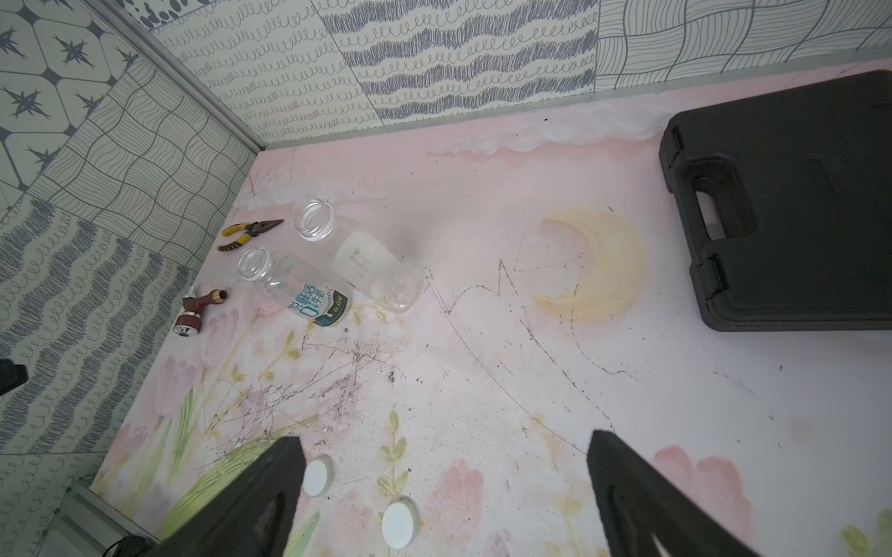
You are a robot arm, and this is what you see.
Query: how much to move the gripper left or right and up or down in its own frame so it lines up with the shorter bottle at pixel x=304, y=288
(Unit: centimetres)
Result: 18.2 cm to the left and 11.4 cm down
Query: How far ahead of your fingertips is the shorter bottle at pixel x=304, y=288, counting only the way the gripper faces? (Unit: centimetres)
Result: around 29.4 cm
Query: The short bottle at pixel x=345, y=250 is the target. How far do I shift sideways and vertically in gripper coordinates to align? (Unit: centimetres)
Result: 10.6 cm to the left and 4.2 cm down
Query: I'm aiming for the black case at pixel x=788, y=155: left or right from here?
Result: right
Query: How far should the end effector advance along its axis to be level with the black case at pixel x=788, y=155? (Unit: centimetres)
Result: around 25.9 cm
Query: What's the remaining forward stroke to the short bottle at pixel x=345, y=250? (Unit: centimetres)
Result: around 24.5 cm
